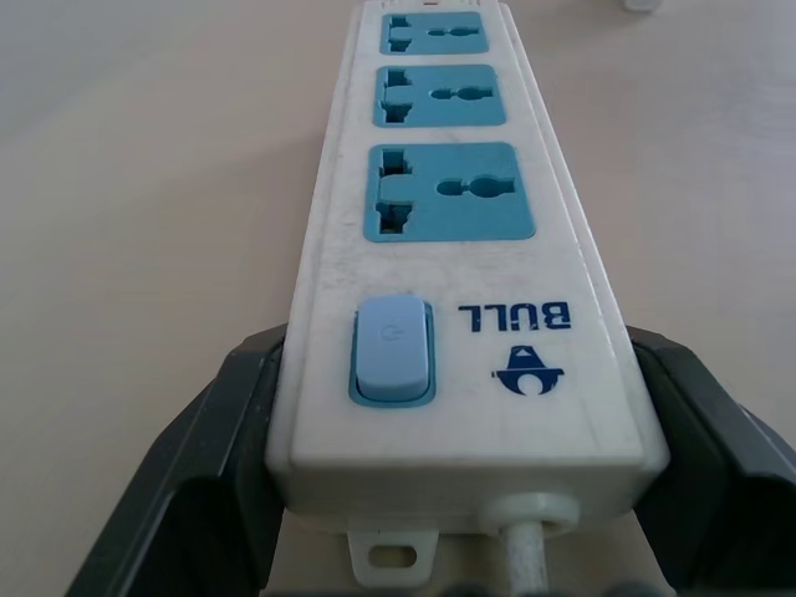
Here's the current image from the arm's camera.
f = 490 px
Operator: open gripper how much for the pale blue switch near column 392, row 352?
Robot: 0.4 in
Operator: The pale blue switch near column 392, row 352 is how far from the camera?
Robot: 2.8 in
